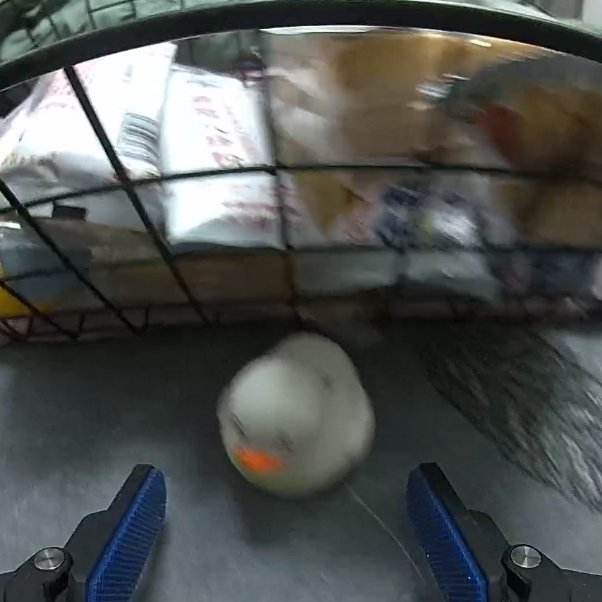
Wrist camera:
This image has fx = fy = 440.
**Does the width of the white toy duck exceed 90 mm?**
No.

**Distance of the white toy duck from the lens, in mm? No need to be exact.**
107

